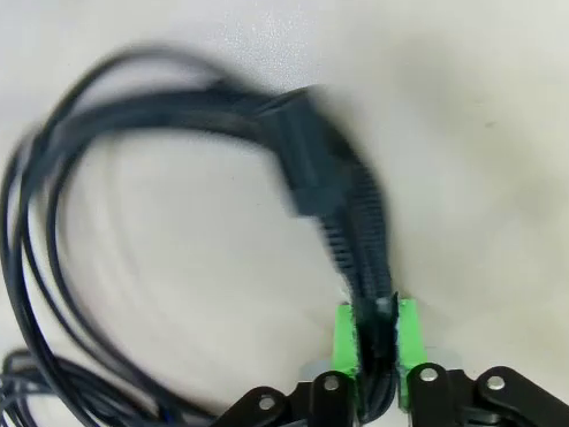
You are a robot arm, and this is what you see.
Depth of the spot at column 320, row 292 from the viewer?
about 15.1 centimeters
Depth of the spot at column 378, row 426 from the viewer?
about 17.2 centimeters
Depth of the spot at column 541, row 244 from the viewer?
about 12.8 centimeters
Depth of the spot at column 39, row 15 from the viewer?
about 13.1 centimeters
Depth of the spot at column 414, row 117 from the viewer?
about 12.3 centimeters
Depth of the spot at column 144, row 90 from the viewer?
about 13.5 centimeters
